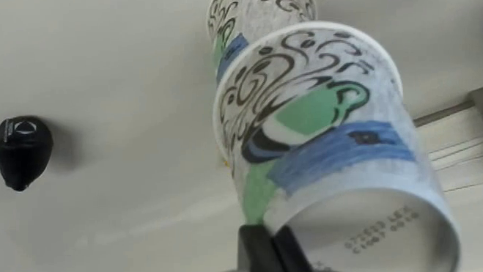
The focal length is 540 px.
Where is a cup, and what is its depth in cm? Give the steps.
Location: (323, 155)
Endpoints: (240, 203), (417, 137)
Size in pixels = √((417 − 240)² + (203 − 137)²) = 189 px
Real size ≈ 6.2 cm
Depth = focal length × real size / size in pixels = 540 × 6.2 / 189 = 17.7 cm
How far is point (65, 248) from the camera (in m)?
0.668
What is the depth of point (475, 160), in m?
0.432
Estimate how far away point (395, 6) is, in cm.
41.8
